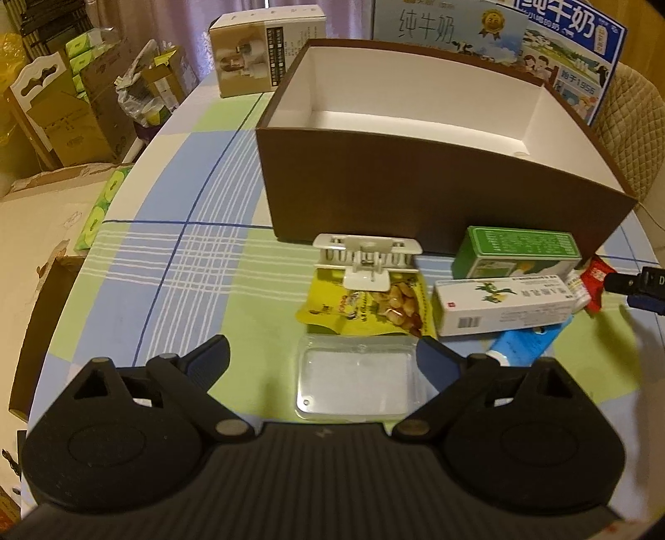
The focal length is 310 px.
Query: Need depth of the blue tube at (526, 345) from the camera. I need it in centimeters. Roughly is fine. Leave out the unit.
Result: 21
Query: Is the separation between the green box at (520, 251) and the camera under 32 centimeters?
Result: yes
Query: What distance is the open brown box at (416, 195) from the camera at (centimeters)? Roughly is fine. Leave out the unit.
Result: 22
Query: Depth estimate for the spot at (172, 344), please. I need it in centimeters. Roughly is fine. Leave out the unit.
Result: 23
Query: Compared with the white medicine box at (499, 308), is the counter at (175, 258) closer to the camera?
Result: no
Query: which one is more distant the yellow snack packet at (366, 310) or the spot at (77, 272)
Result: spot at (77, 272)
